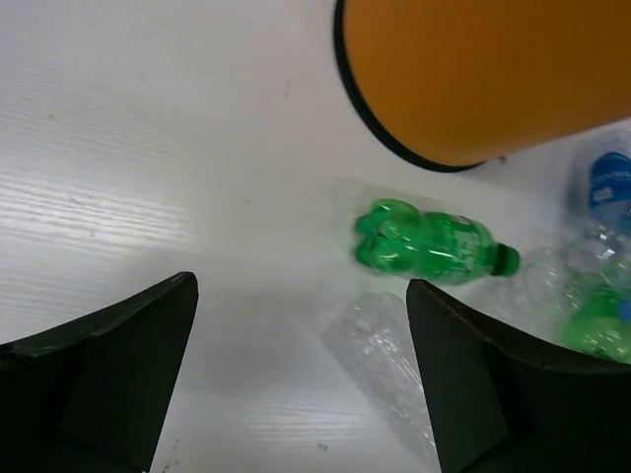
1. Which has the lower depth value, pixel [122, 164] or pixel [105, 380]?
pixel [105, 380]
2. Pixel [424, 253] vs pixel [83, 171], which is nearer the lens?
pixel [83, 171]
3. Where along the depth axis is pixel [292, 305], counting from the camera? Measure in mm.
approx. 314 millimeters
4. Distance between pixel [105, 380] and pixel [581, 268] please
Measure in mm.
approx. 484 millimeters
